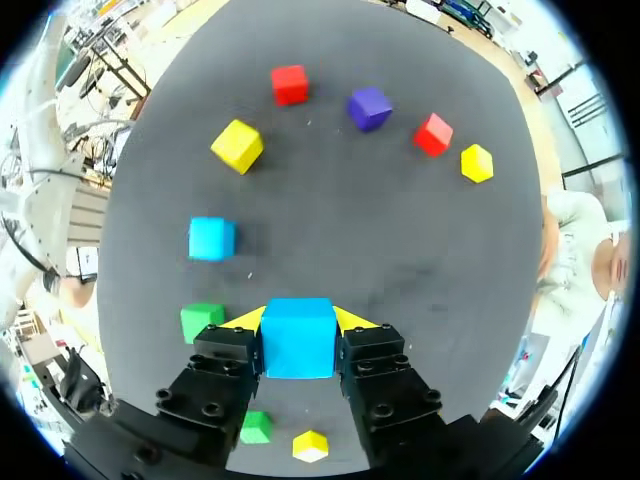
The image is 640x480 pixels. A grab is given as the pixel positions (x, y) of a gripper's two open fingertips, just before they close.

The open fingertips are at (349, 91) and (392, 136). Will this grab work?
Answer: Yes

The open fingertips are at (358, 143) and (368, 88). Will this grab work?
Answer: Yes

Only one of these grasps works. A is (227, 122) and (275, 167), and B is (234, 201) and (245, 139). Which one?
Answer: A

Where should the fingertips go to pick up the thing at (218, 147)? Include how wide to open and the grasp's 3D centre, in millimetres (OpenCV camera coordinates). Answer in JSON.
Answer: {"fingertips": [[238, 181], [248, 123]], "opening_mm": 60, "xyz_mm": [-58, -75, 177]}

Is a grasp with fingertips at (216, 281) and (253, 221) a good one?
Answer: No

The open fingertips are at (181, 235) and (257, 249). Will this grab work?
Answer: Yes

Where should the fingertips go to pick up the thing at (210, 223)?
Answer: [[181, 242], [257, 239]]

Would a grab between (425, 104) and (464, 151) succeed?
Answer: No

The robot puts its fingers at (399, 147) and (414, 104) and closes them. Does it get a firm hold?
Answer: No

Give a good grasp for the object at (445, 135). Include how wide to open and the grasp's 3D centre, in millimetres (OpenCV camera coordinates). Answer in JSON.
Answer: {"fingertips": [[411, 122], [447, 152]], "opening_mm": 53, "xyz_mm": [134, -104, 183]}

